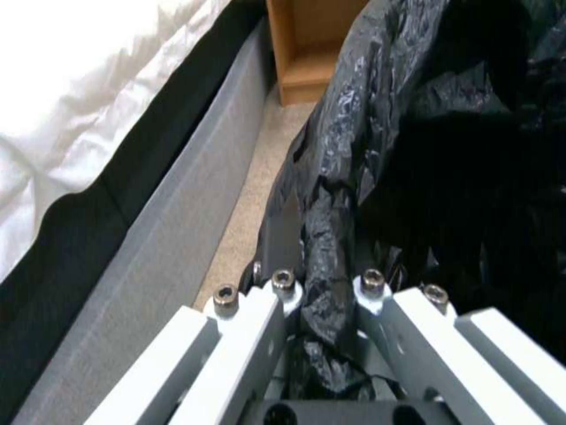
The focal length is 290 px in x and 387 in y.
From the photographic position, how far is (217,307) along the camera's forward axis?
0.090m

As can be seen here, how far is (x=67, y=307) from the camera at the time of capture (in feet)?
1.242

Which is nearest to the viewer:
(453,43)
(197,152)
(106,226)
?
(453,43)

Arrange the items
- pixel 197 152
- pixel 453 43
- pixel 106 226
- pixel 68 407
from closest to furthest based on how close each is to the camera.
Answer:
pixel 453 43 < pixel 68 407 < pixel 106 226 < pixel 197 152

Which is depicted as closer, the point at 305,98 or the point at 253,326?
the point at 253,326

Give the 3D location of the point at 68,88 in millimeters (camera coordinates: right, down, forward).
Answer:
(-241, -104, 322)

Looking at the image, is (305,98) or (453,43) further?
(305,98)

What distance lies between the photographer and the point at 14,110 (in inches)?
10.66

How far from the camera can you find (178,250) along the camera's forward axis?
21.94 inches

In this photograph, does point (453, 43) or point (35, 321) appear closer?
point (453, 43)

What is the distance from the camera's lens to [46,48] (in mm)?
297

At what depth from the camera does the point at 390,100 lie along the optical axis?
130 millimetres

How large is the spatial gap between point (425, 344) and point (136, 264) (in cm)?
47.6

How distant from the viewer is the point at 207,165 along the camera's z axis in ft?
2.124

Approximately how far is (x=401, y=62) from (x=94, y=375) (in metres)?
0.467

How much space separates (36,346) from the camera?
0.343 metres

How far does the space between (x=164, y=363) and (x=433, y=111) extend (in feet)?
0.571

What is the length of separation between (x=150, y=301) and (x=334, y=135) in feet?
1.534

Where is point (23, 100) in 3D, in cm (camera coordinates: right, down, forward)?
(-25.2, -8.1, 27.8)

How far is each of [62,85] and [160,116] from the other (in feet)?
0.790

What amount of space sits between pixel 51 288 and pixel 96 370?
0.346 feet

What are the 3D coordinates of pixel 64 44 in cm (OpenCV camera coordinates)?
(-24.0, -13.8, 31.5)

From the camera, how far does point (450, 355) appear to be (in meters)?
0.066
